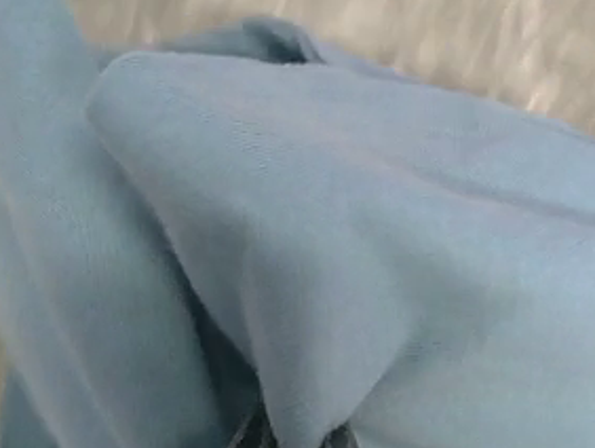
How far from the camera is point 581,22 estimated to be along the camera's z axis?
50.5 cm

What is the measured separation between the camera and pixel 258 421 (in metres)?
0.129

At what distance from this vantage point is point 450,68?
1.504ft

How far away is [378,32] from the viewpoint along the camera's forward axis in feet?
1.447

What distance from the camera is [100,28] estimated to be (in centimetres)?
37.9

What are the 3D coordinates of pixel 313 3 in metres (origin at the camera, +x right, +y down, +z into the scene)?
(0.008, -0.108, 0.426)

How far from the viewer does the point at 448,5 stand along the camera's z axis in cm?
46.2

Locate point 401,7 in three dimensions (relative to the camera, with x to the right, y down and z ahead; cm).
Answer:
(5.6, -11.3, 44.9)

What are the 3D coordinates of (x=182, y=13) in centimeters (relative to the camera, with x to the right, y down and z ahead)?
(-5.2, -9.5, 39.6)

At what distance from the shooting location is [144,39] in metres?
0.386

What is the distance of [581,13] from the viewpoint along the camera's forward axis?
1.658ft

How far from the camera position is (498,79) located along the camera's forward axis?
0.472 m
